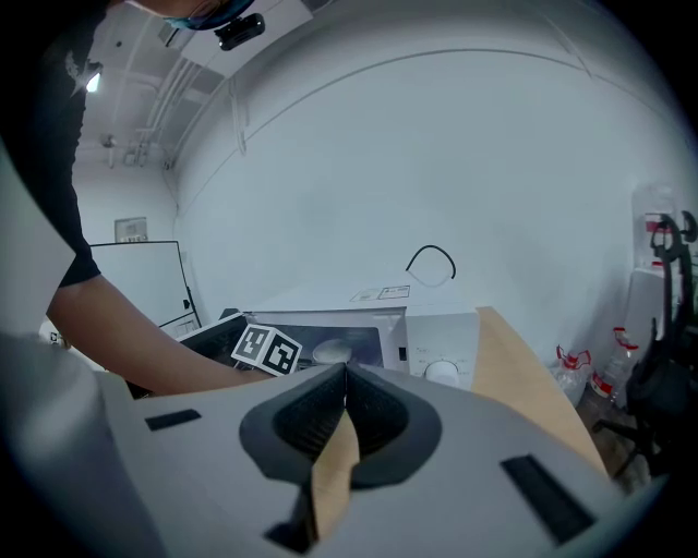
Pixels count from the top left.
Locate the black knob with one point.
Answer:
black knob not found
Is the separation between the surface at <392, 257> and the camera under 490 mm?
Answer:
no
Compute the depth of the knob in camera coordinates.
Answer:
151 mm
